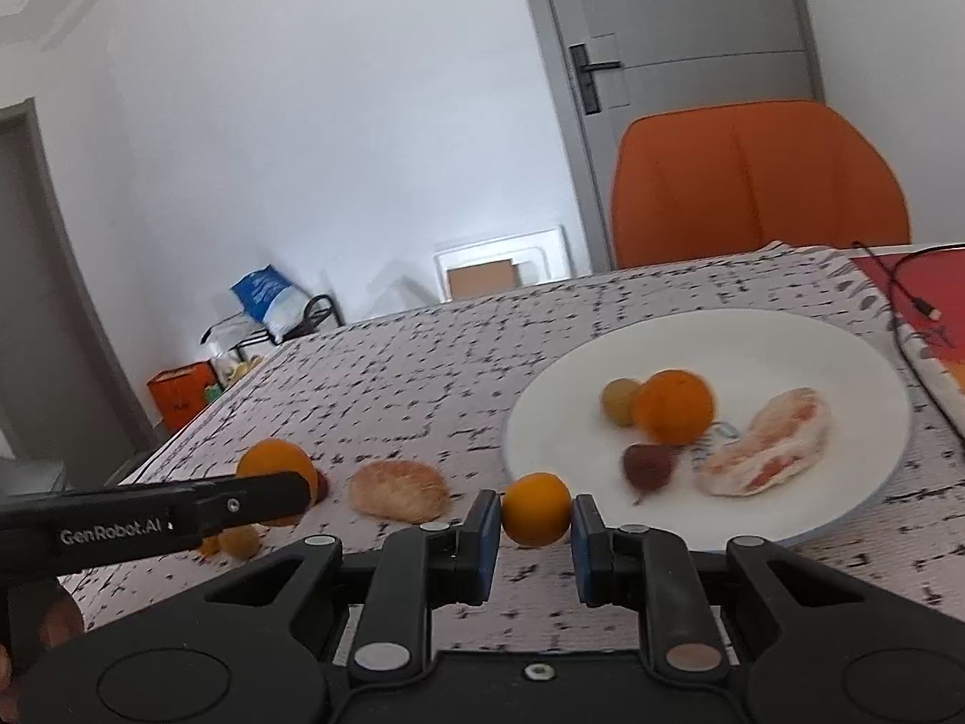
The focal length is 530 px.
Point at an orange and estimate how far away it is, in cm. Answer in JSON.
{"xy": [672, 406], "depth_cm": 26.2}
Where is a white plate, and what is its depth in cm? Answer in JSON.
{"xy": [755, 355], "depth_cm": 30.8}
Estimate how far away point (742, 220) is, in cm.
75.6
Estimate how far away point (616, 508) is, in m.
0.250
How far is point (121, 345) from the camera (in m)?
2.229
